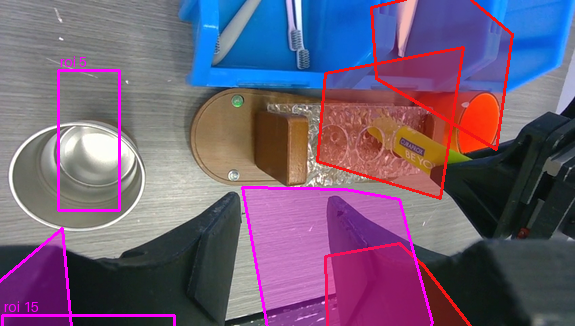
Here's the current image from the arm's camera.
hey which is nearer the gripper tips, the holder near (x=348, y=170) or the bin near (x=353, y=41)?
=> holder
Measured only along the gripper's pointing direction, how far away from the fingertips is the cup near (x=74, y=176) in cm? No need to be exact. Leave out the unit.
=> 7
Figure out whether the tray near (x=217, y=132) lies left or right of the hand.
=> left
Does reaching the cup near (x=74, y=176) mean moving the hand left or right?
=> left
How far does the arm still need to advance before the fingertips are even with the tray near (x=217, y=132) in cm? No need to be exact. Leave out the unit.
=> 13
